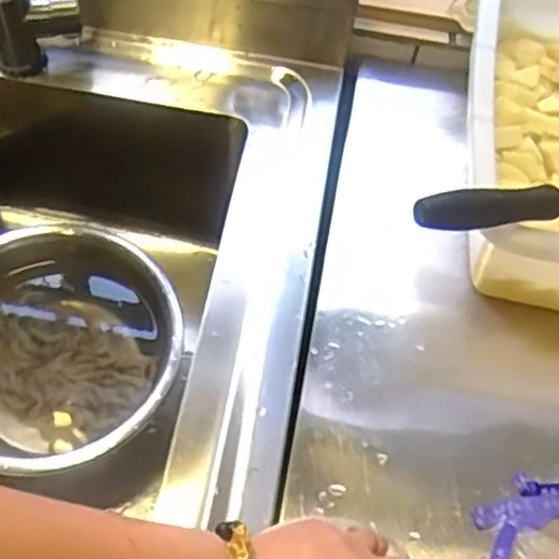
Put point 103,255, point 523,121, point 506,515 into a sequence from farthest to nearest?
1. point 103,255
2. point 523,121
3. point 506,515

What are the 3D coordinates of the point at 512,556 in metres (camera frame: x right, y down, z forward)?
(0.154, 0.183, 0.510)

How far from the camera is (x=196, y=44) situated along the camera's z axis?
0.706m

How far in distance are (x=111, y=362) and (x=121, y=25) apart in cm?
33.9

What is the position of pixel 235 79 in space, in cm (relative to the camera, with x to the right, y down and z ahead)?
(-4.3, -19.7, 70.1)

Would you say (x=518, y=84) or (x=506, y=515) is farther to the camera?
(x=518, y=84)

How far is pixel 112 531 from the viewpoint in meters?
0.351

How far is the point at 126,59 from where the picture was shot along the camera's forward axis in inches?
27.65

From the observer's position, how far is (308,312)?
57.8cm

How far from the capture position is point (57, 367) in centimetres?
73.0

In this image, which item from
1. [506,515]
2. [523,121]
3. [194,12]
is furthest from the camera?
[194,12]

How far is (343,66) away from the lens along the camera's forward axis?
0.696m

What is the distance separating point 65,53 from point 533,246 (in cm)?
48.3

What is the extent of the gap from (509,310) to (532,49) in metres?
0.227

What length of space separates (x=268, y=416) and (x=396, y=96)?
36.1 centimetres

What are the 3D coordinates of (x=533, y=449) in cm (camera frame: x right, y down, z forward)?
(24.3, 16.1, 72.9)

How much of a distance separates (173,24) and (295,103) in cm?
14.3

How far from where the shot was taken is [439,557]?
20.03 inches

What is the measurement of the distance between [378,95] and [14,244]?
0.398 metres

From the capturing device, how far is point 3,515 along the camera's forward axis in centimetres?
32.8

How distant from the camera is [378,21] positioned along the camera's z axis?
689mm

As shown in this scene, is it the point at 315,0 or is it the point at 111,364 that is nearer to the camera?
the point at 315,0

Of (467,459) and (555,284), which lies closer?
(555,284)
